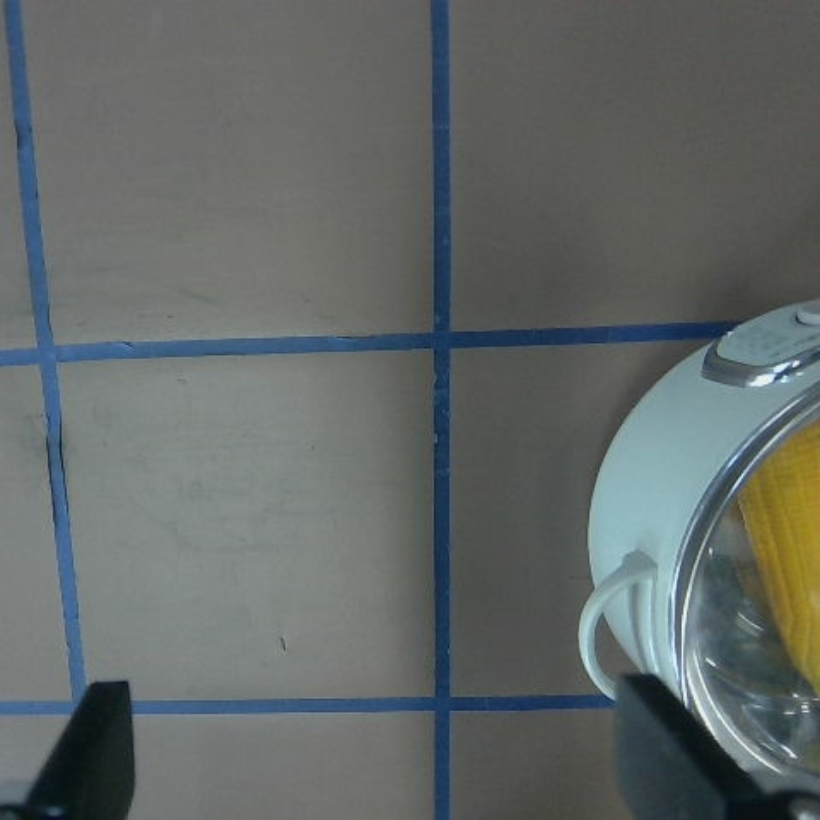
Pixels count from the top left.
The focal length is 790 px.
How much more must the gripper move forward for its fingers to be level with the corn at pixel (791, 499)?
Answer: 22.8 centimetres
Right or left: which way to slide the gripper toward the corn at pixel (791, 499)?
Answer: right
